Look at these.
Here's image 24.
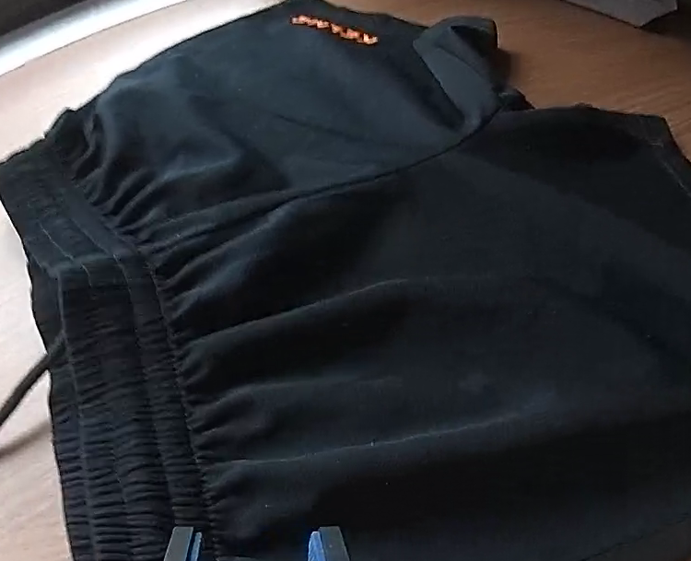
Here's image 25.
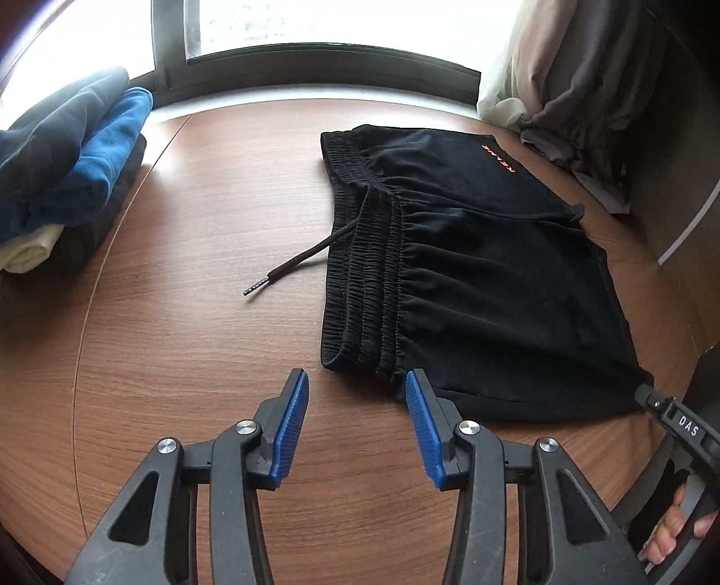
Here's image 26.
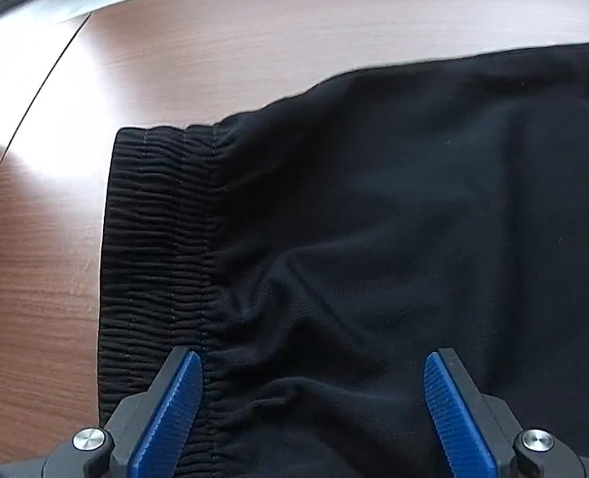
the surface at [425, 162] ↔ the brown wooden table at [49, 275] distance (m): 0.187
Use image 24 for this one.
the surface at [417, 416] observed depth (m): 0.159
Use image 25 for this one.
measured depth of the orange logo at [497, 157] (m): 0.320
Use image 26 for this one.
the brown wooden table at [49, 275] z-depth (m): 0.197
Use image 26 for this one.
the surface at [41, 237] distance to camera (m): 0.211
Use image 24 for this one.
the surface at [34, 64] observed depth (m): 0.401
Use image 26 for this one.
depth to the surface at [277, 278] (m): 0.155
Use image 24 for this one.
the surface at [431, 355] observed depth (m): 0.175
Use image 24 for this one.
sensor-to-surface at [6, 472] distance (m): 0.155
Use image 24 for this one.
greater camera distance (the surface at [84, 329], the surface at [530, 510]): surface at [84, 329]
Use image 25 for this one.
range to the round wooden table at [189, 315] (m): 0.150
